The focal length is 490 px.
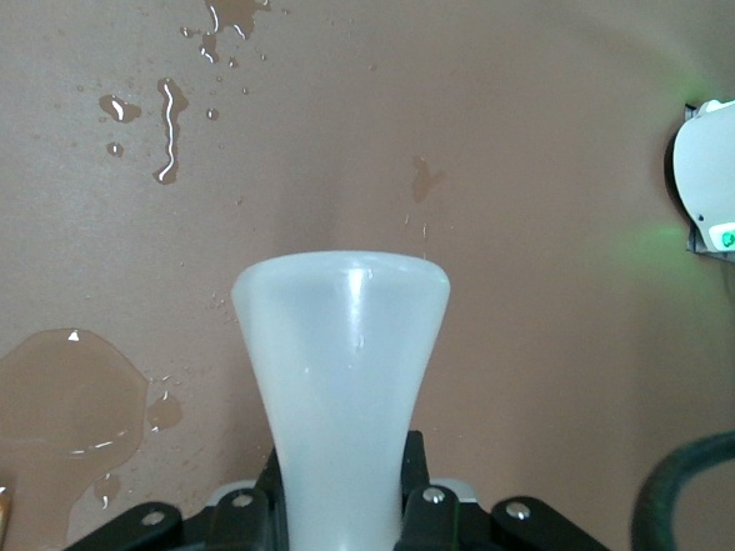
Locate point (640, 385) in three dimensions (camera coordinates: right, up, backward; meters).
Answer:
(0.283, -0.114, -0.489)

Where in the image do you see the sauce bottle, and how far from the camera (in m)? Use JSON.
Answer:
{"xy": [343, 354], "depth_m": 0.133}

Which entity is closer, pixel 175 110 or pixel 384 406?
pixel 384 406

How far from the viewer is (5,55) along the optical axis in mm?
293

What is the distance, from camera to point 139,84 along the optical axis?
32.2cm

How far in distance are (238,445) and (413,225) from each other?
0.691ft

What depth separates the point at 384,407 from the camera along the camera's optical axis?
5.31 inches

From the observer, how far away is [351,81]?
388 millimetres

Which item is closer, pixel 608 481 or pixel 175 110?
pixel 175 110

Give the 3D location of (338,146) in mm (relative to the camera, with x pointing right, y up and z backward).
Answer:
(-23, 100, -376)

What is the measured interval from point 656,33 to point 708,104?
10.6 cm

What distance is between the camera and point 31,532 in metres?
0.271

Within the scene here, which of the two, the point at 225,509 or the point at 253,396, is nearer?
the point at 225,509

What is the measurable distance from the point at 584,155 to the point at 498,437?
0.980 feet

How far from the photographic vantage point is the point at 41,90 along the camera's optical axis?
0.299 metres

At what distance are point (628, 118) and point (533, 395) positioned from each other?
0.334 metres

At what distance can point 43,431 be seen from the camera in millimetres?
278

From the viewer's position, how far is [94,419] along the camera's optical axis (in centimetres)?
28.9
